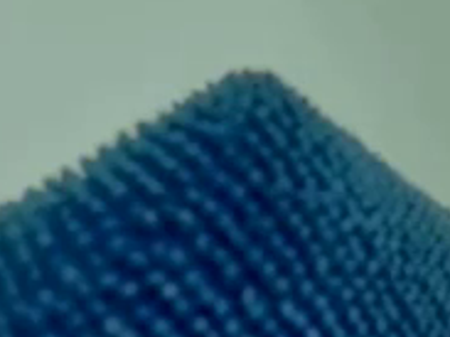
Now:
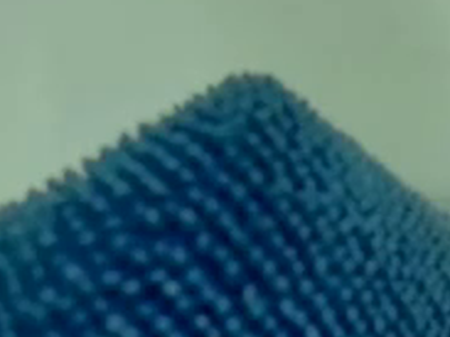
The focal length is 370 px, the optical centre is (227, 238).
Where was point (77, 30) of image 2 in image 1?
[160, 105]
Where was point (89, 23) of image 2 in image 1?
[174, 98]
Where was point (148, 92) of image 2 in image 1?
hidden
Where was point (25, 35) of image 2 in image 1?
[104, 106]
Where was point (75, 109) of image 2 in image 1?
hidden
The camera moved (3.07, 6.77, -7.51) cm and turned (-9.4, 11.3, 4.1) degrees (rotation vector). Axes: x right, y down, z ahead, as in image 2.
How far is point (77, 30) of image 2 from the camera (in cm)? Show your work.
In image 1: (160, 105)
Lens distortion: too large to triangulate
Depth ≈ 47.6 cm
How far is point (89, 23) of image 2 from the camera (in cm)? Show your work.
In image 1: (174, 98)
Lens distortion: too large to triangulate
Depth ≈ 46.6 cm
